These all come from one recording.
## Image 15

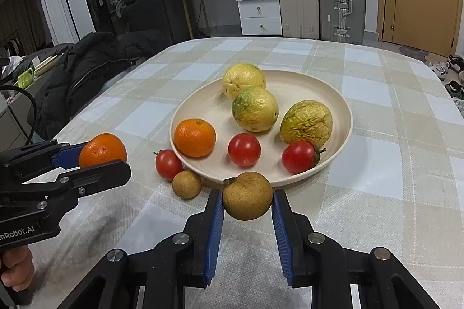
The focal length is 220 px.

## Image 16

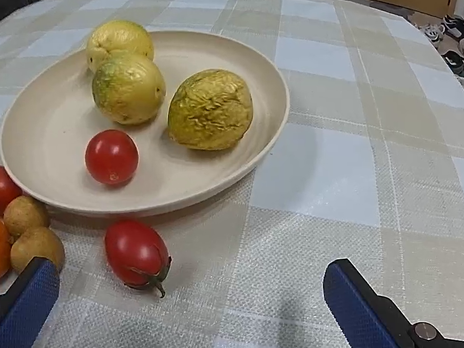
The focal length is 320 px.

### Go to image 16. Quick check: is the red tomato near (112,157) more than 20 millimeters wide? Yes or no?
Yes.

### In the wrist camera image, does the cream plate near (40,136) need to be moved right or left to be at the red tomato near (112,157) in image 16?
right

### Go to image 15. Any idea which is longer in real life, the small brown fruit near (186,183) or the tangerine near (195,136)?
tangerine

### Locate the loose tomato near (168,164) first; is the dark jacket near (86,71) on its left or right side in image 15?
left

